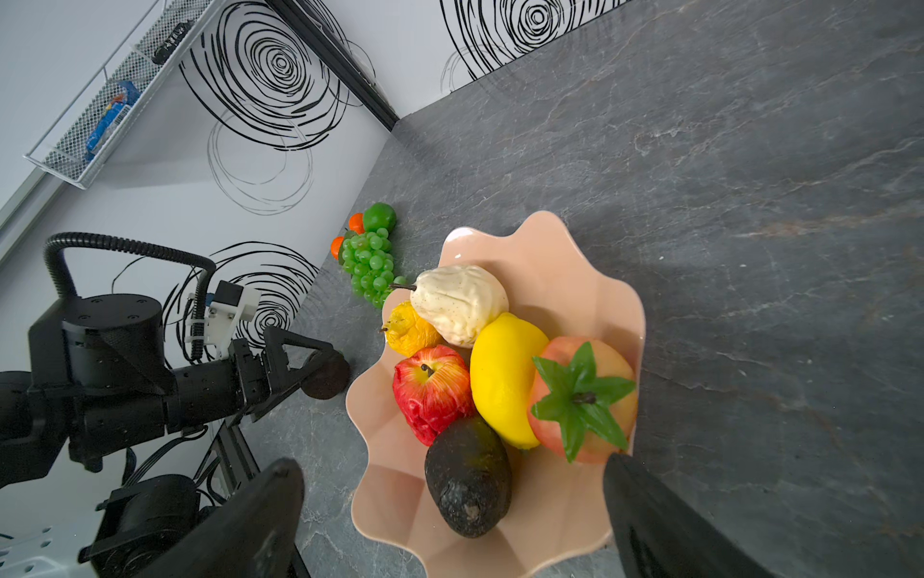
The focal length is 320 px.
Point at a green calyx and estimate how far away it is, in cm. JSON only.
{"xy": [579, 400], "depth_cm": 14.4}
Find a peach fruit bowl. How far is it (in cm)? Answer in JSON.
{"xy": [553, 526], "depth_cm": 17.5}
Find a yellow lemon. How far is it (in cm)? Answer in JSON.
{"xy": [511, 340], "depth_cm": 21.9}
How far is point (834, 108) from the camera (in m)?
0.213
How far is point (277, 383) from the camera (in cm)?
32.8
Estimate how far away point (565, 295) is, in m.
0.246
